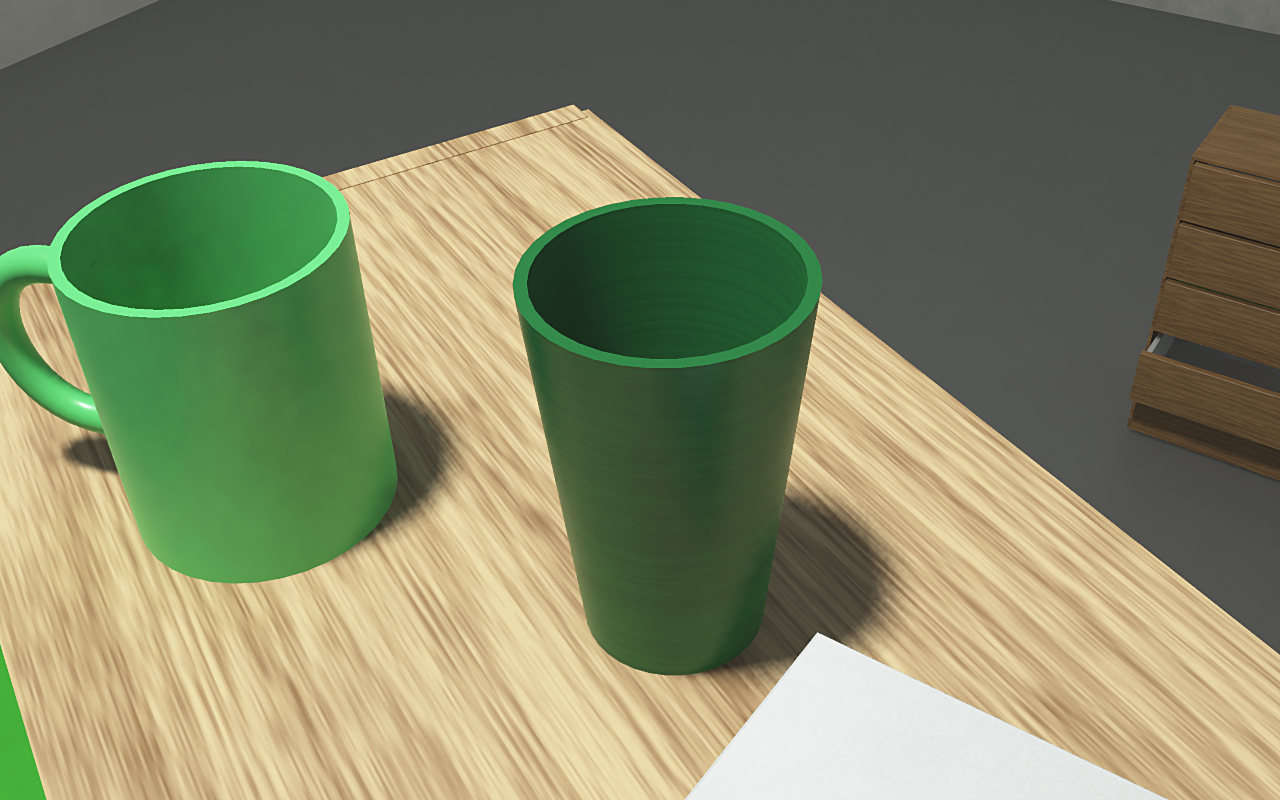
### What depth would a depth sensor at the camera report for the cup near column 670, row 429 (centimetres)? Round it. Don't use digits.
twenty-eight centimetres

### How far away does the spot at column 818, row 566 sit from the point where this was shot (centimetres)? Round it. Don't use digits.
thirty-six centimetres

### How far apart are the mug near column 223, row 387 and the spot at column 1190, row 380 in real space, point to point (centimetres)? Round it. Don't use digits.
two hundred eleven centimetres

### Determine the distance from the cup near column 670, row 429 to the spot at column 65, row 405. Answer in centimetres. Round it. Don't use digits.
twenty centimetres

